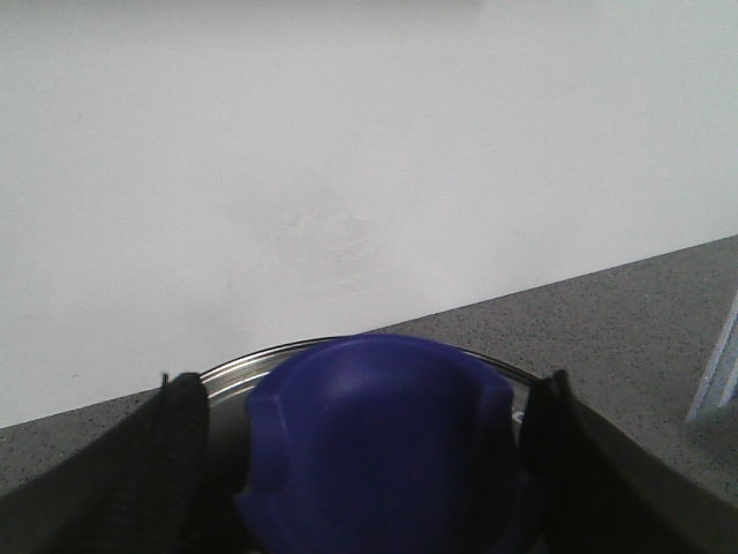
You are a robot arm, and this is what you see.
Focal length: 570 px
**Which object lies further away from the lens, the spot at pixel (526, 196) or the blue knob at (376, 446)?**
the spot at pixel (526, 196)

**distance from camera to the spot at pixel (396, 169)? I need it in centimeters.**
39.3 centimeters

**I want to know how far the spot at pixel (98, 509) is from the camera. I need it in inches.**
2.8 inches

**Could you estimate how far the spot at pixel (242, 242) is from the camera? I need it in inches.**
14.6 inches

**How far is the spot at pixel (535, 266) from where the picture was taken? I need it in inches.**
19.6 inches

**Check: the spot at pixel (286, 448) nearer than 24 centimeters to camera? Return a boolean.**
true

